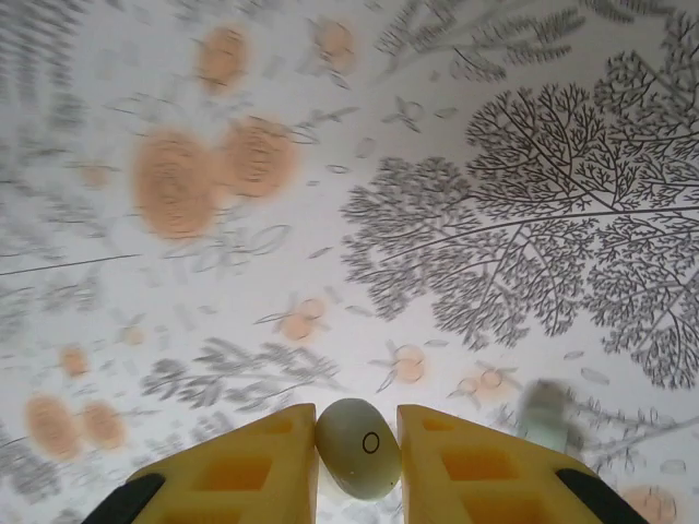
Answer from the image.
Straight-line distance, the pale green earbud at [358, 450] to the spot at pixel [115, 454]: 20.9 centimetres.
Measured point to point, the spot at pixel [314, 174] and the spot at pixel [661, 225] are 11.3 centimetres apart.
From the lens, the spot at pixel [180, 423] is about 20.8 centimetres away.
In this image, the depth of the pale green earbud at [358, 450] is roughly 8.3 centimetres.
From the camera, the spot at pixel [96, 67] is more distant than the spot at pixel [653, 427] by 3.9 centimetres.
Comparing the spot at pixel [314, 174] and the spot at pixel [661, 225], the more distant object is the spot at pixel [314, 174].
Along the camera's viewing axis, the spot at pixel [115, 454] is 23.0 centimetres out.
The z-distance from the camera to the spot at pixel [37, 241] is 21.3 centimetres.
